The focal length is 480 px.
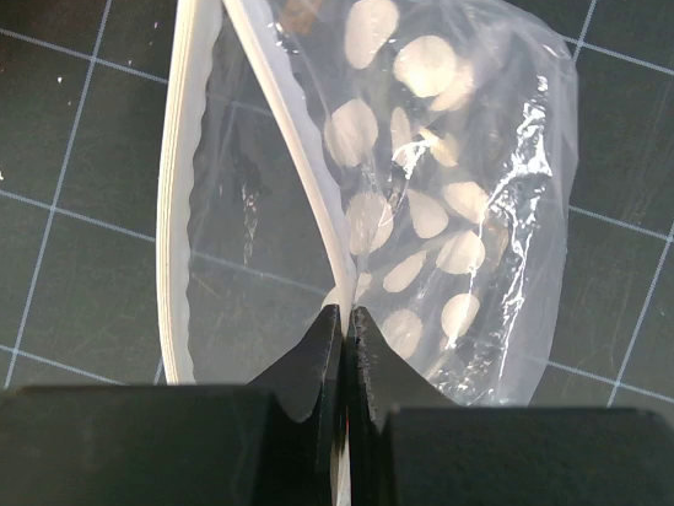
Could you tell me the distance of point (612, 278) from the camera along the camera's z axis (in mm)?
330

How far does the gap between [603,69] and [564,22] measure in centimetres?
4.2

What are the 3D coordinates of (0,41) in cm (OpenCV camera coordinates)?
(-23.3, -14.6, 33.9)

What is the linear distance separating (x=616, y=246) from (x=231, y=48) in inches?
11.78

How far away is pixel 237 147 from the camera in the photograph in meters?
0.335

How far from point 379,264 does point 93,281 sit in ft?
0.670

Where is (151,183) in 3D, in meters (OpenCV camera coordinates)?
(-0.130, -0.049, 0.341)

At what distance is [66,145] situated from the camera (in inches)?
13.45

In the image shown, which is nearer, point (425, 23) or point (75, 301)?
point (425, 23)

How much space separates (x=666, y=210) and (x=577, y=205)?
0.062 meters

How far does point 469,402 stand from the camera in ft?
1.086

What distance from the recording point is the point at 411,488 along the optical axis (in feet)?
0.101

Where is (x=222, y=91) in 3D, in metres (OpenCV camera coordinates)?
(-0.078, -0.110, 0.331)

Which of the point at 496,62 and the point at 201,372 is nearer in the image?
the point at 496,62

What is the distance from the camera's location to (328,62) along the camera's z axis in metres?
0.326

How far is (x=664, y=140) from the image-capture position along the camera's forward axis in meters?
0.323

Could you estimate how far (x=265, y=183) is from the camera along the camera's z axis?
33.6cm

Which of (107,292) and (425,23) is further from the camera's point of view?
(107,292)

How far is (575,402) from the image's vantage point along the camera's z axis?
33.6 cm

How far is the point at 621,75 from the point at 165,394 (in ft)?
1.240

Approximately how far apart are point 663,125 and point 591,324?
14.6 cm
